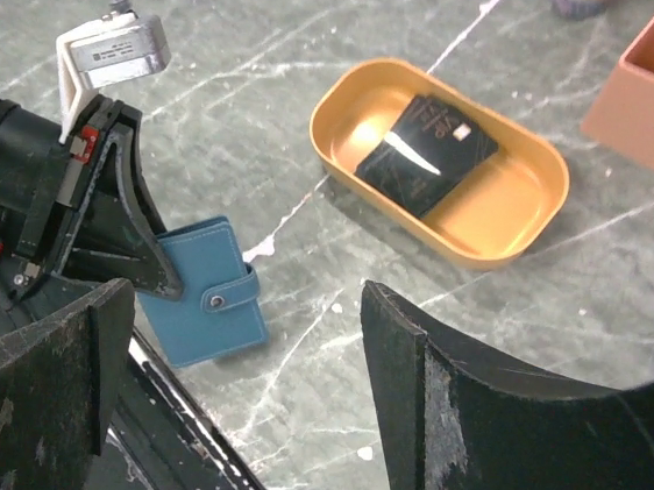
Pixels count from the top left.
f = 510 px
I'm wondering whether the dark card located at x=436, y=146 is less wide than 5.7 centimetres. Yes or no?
No
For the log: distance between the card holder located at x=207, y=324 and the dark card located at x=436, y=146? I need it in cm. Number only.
21.8
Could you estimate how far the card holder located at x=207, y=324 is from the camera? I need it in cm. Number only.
36.0
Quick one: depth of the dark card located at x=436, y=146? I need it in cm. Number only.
38.4
